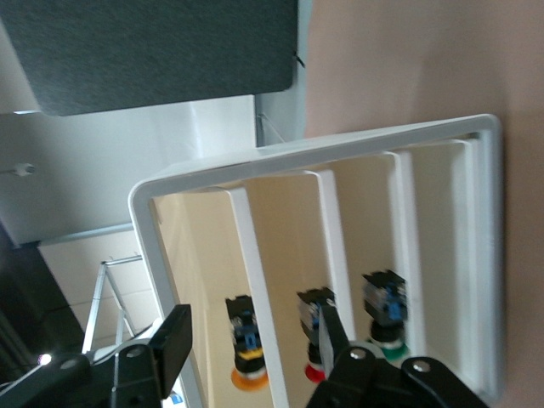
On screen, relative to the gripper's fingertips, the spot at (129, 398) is lower.
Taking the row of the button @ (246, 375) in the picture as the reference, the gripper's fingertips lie above it.
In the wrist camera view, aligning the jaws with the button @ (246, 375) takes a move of 1 inch left and 4 inches down.
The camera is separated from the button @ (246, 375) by 12 inches.
